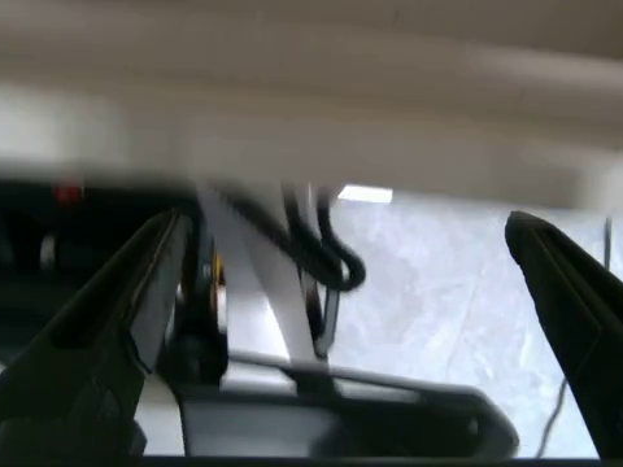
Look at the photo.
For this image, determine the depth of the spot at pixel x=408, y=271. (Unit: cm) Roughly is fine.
It's about 75 cm away.

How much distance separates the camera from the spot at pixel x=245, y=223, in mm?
The depth is 438 mm.

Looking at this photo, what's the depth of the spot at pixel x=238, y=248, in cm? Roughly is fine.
Somewhere near 45 cm.

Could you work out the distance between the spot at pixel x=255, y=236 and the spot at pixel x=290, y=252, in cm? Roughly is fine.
4 cm

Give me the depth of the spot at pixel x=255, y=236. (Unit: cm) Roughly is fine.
Depth: 45 cm.

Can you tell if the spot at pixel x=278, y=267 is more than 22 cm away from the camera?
yes

